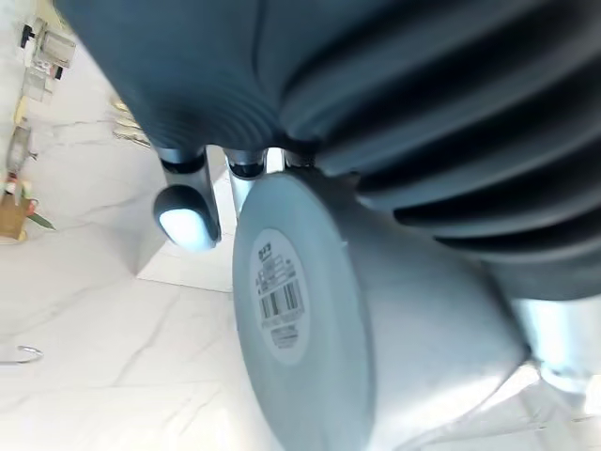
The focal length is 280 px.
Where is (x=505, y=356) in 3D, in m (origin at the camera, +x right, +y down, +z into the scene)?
(0.051, 0.031, 0.073)

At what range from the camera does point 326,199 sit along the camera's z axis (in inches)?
2.83

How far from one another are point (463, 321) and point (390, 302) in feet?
0.069

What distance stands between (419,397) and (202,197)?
9.6 centimetres

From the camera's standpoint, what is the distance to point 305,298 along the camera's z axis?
7.8cm

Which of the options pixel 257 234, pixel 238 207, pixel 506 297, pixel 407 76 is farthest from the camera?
pixel 238 207

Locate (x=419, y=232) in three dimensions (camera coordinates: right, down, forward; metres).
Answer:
(0.027, 0.000, 0.069)

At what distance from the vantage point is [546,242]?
0.184 feet

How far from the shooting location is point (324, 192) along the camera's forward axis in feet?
0.241

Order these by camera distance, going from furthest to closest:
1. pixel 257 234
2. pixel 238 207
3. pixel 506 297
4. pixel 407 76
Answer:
pixel 238 207 > pixel 257 234 > pixel 506 297 > pixel 407 76

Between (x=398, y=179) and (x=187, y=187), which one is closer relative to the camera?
(x=398, y=179)

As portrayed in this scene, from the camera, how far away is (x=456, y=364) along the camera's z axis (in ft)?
0.222

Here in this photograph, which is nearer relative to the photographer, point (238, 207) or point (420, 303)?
point (420, 303)

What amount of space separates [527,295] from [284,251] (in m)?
0.063

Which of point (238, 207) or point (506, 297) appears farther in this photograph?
point (238, 207)

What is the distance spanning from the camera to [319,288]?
0.073 metres

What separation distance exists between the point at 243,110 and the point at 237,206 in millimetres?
78

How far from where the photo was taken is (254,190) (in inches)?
3.91

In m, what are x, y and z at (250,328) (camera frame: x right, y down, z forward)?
(-0.023, 0.037, 0.113)

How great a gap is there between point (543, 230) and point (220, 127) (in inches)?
3.05

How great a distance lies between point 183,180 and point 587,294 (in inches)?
4.76

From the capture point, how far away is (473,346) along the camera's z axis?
2.74 inches

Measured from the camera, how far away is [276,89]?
0.058 m
